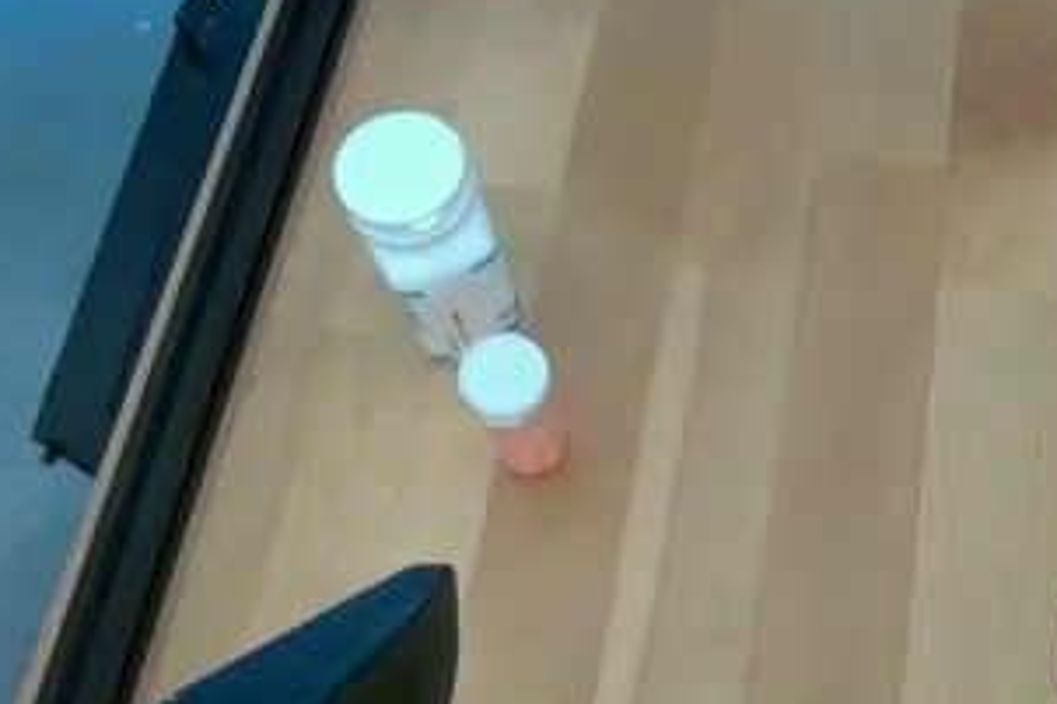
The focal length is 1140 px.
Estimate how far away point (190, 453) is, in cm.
38.3
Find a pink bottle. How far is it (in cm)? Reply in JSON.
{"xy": [502, 366], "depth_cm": 32.9}
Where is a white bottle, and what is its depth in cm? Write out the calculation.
Position in the image: (418, 211)
Opposite edges: (371, 252), (486, 210)
Apparent span = √((486 − 371)² + (252 − 210)²) = 122 px
Real span ≈ 3.7 cm
Distance = focal length × real span / apparent span = 1140 × 3.7 / 122 = 34.6 cm
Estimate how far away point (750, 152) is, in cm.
42.5
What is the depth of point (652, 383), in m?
0.393
